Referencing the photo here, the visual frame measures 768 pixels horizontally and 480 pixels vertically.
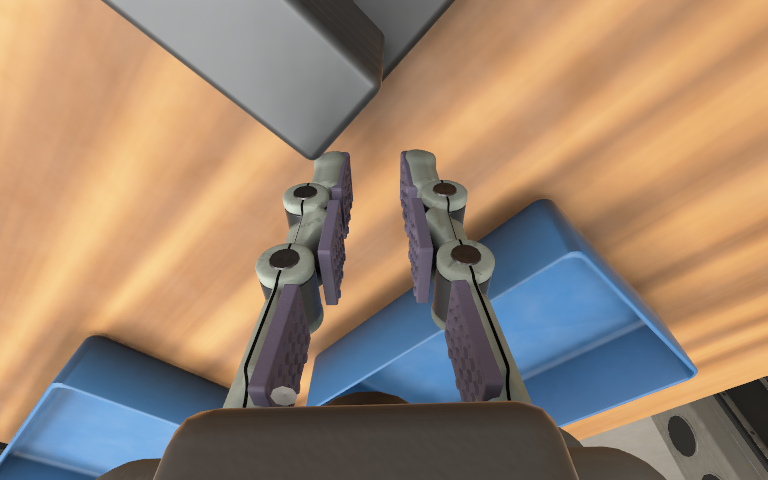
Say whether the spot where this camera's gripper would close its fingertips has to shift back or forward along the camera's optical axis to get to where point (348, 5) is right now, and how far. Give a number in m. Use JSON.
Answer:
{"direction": "back", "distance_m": 0.022}

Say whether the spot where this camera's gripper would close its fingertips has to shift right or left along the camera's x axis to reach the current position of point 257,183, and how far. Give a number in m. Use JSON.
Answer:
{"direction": "left", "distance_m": 0.068}

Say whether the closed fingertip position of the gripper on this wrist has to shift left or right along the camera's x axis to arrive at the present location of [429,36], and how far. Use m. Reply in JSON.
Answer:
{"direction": "right", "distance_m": 0.023}

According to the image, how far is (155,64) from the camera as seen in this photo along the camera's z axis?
17.2 centimetres

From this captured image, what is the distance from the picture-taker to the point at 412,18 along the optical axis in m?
0.133

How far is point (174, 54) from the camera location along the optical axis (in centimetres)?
8.7

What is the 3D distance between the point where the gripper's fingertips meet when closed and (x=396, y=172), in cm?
7.0

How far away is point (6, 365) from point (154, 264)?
0.703 ft

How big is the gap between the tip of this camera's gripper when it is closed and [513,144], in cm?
9.5

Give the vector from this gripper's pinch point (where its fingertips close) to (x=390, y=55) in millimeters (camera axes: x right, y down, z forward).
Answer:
(5, -55, 2)

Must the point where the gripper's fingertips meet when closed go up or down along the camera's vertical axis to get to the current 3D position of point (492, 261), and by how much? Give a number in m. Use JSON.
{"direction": "down", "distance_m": 0.020}

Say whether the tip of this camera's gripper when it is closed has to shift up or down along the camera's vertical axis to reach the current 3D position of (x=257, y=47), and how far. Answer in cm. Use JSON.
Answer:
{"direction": "up", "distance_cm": 2.9}

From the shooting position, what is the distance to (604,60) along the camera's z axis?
0.552 feet

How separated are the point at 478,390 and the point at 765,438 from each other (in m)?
0.756

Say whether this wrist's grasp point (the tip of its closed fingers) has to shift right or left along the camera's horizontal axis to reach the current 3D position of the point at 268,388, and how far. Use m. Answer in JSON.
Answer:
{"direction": "left", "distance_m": 0.019}

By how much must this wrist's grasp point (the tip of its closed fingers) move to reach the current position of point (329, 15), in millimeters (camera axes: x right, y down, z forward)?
(-10, -40, -48)

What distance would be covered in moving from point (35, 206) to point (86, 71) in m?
0.102

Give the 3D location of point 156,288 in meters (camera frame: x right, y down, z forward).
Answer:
(-0.160, 0.034, 0.265)

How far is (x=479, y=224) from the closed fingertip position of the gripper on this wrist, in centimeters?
10.6

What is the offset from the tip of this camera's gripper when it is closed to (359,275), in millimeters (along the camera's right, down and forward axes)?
(-14, 39, 114)
